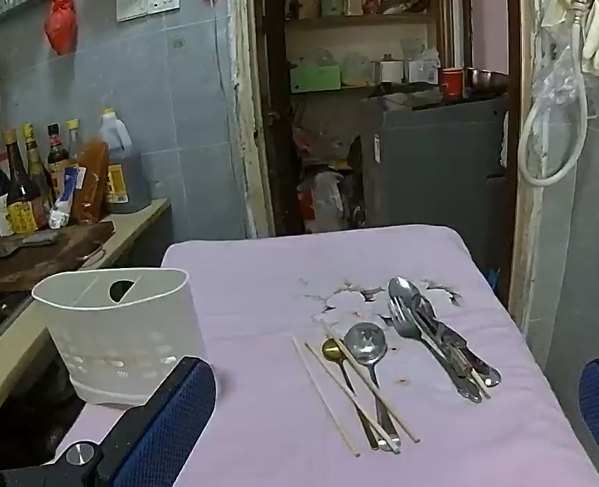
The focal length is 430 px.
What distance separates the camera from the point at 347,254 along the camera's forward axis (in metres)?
0.66

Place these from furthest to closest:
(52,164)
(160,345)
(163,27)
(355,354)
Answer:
(52,164) > (163,27) > (355,354) > (160,345)

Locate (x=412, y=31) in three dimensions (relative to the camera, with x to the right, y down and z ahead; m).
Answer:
(0.565, -1.148, 2.066)

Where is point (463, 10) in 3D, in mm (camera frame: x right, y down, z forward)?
(746, -1144, 1771)

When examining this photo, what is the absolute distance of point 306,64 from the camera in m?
2.04

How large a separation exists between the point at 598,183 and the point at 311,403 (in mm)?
870

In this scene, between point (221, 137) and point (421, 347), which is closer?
point (421, 347)

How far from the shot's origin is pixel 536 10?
2.672 ft

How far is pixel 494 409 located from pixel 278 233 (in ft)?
3.05

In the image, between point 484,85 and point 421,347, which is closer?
point 421,347

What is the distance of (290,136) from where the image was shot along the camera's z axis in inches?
73.83

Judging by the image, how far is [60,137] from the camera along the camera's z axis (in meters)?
1.01

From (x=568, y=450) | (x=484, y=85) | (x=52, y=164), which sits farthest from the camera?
(x=484, y=85)

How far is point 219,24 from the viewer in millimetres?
902

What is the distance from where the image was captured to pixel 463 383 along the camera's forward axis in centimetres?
36.7

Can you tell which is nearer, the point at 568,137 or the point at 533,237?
the point at 568,137

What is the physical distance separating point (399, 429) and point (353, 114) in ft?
6.62

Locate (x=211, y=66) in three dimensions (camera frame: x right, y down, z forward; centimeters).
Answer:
(-22.1, -40.8, 94.2)

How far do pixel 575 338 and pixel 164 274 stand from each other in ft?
3.56

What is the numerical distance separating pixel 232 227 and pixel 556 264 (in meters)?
0.89

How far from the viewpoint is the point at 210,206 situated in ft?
3.53

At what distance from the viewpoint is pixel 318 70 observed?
2.00 metres

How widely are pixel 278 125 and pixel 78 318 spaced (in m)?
1.52
